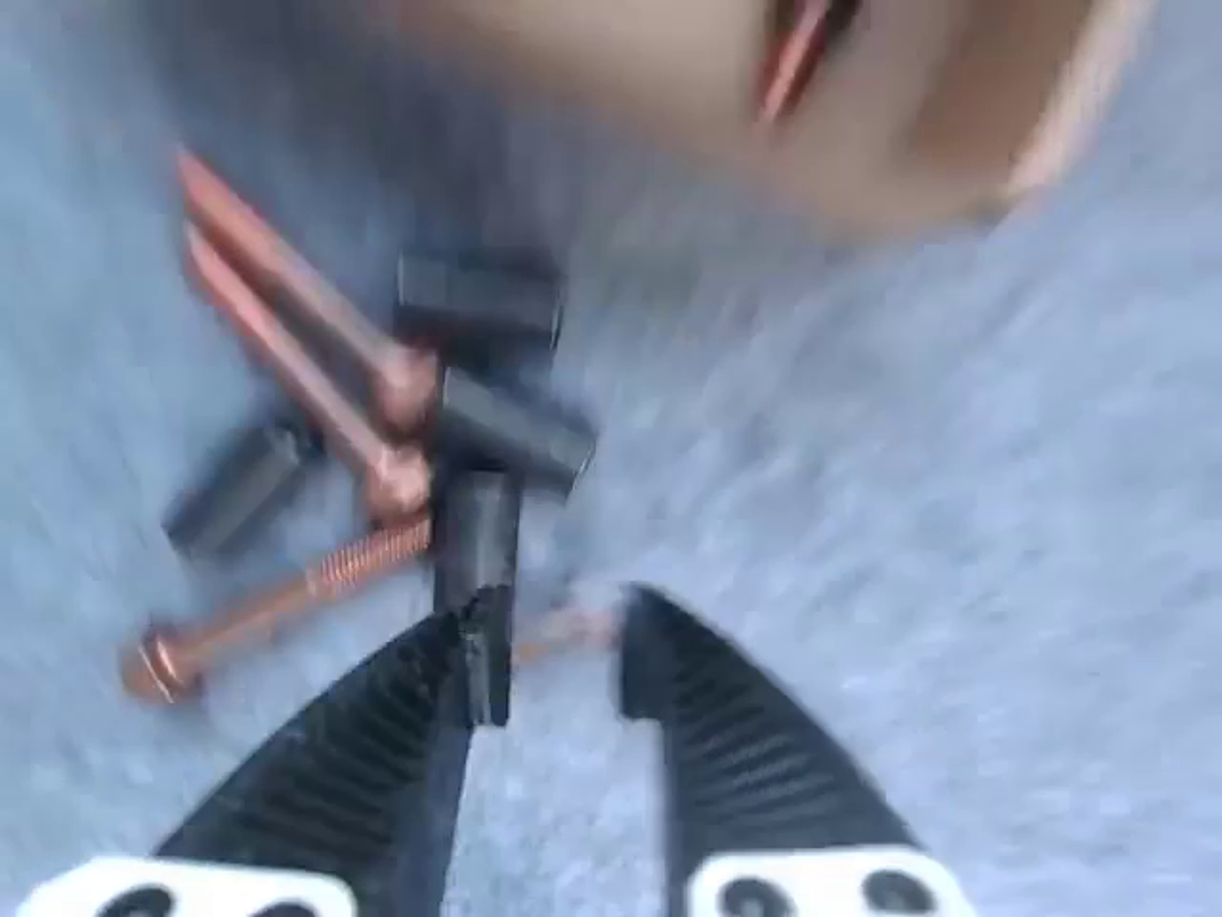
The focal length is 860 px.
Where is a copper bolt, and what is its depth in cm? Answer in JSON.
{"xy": [167, 663], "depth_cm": 18.8}
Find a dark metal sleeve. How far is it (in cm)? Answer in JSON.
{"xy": [256, 472], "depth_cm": 17.9}
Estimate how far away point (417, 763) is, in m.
0.093
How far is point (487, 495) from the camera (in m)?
0.176
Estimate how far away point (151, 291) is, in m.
0.189
